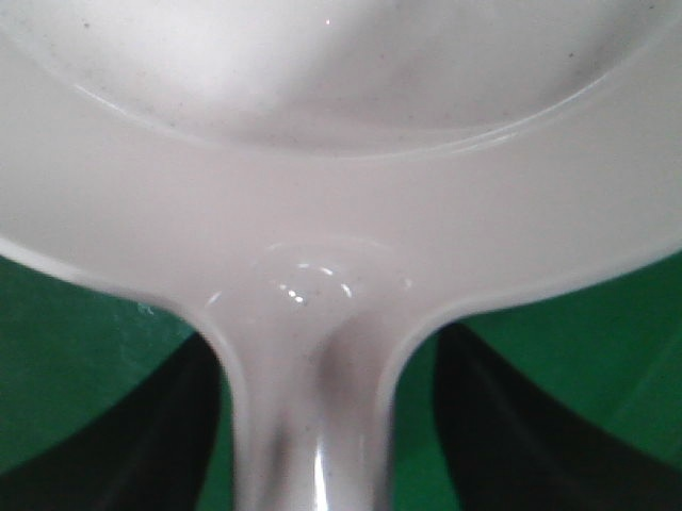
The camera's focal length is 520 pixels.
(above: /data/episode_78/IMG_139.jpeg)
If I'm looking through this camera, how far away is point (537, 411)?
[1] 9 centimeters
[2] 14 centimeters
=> [1] 9 centimeters
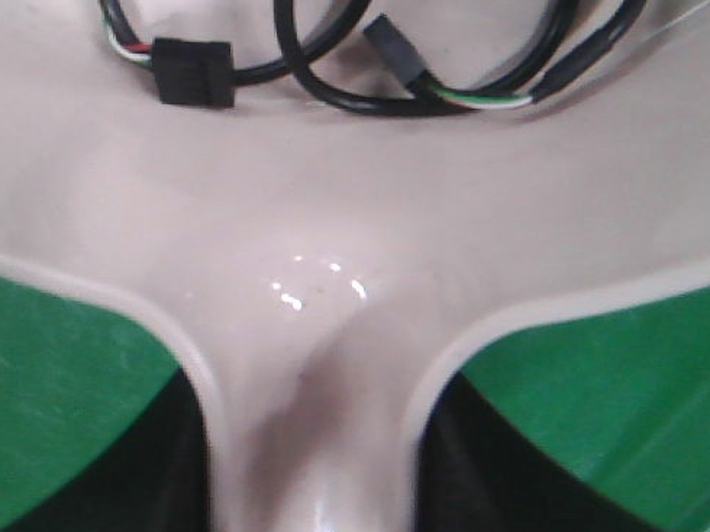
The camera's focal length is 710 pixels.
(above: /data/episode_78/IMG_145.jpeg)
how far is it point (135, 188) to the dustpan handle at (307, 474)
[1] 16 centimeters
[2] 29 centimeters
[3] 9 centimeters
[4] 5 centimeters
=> [4] 5 centimeters
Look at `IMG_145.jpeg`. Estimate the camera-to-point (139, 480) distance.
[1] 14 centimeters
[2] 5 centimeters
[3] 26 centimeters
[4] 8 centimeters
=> [4] 8 centimeters
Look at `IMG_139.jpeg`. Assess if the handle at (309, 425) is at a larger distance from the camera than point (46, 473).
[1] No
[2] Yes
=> [2] Yes
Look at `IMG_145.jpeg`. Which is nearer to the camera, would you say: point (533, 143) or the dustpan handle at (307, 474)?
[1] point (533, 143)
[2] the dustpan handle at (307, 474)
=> [2] the dustpan handle at (307, 474)
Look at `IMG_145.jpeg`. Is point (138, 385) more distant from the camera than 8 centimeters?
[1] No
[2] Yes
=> [2] Yes
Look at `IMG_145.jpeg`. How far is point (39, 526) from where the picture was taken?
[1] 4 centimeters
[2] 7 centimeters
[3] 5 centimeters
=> [2] 7 centimeters
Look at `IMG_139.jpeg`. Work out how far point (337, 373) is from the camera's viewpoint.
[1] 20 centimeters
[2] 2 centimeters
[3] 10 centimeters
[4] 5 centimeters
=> [3] 10 centimeters
